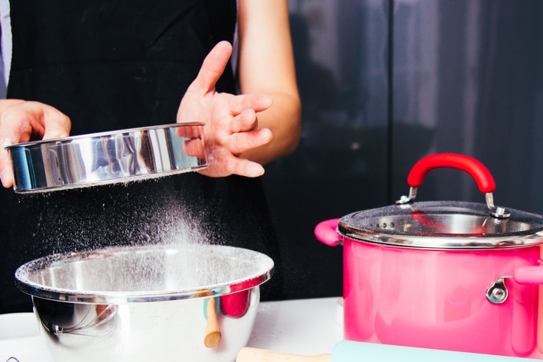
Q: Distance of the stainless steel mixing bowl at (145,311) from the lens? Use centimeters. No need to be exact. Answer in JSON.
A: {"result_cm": 94}
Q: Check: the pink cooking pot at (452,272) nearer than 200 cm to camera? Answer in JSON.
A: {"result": true}
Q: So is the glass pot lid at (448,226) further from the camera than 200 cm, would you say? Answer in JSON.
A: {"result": false}
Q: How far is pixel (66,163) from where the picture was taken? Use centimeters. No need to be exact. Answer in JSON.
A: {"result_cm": 92}
